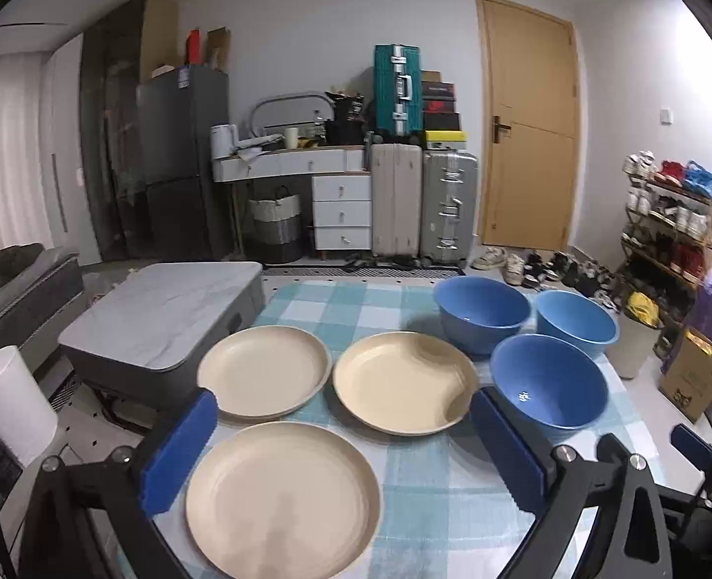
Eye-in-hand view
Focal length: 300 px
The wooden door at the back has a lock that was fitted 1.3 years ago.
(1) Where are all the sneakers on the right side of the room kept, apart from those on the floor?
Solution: They are on a shoe rack against the wall.
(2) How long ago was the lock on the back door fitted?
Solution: 1.3 years ago
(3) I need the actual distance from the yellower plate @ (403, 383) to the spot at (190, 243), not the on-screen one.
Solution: Best guess: 194.2 centimetres.
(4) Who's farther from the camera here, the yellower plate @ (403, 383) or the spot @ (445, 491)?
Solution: It's the yellower plate.
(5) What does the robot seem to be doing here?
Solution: Sorting or arranging tableware.
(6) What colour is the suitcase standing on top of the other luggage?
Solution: It is teal green.
